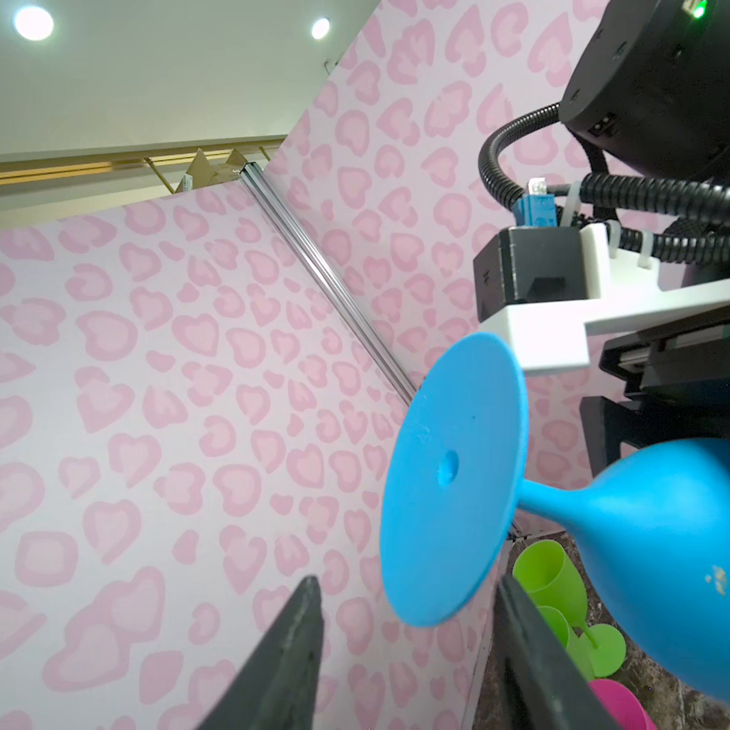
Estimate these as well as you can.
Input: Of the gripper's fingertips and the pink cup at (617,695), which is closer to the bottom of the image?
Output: the pink cup at (617,695)
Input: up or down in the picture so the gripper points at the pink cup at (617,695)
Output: down
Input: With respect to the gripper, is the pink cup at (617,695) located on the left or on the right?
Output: right
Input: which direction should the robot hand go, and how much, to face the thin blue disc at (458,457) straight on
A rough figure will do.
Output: right 16 mm, up 15 mm
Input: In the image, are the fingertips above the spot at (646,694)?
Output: yes
